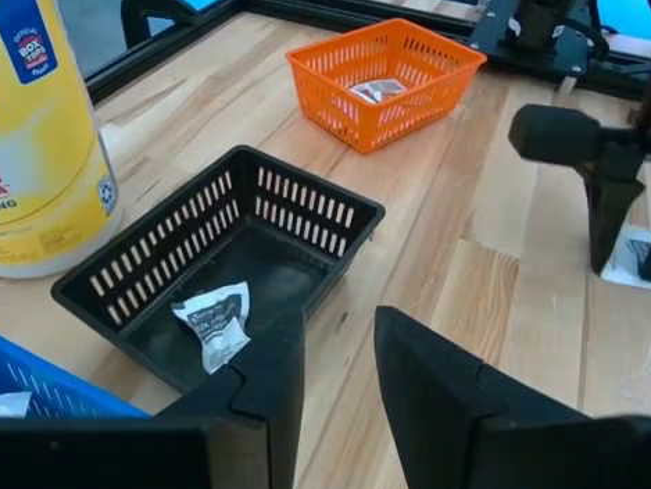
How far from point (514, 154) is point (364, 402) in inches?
11.37

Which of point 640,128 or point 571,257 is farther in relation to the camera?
point 571,257

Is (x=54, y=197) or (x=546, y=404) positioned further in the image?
(x=54, y=197)

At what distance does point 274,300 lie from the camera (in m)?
0.289

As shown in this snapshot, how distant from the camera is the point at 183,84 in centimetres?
47.5

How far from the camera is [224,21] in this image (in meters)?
0.590

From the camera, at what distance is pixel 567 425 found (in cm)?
4.3

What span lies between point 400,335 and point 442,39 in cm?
43.4

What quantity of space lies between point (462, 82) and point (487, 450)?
42.4 cm

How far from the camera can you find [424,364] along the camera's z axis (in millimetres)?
75

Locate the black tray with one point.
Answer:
(222, 268)

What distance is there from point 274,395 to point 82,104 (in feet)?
0.839

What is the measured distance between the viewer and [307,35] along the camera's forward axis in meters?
0.579

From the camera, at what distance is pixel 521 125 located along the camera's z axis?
0.284 metres

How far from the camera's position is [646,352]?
11.26 inches

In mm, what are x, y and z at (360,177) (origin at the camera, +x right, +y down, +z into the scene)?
(29, -57, 385)

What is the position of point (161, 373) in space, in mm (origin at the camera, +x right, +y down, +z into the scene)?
(-74, 58, 199)
